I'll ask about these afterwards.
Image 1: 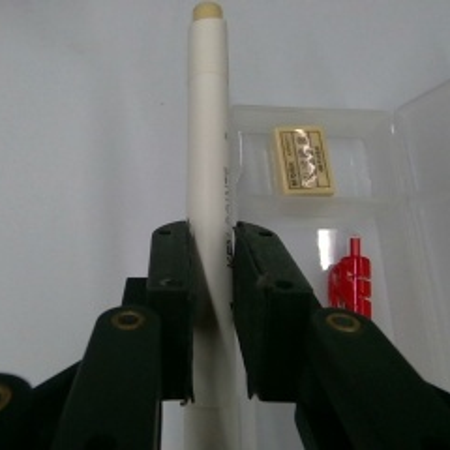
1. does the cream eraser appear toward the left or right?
Right
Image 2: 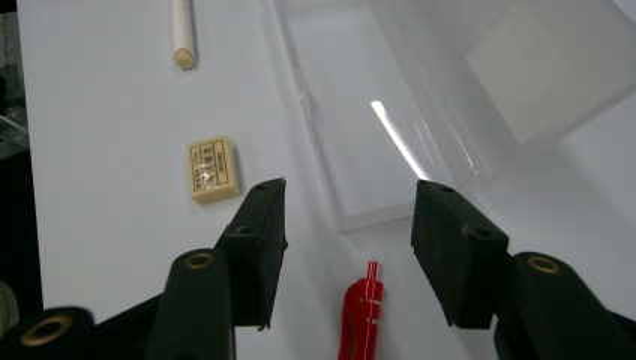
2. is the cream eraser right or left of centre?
Left
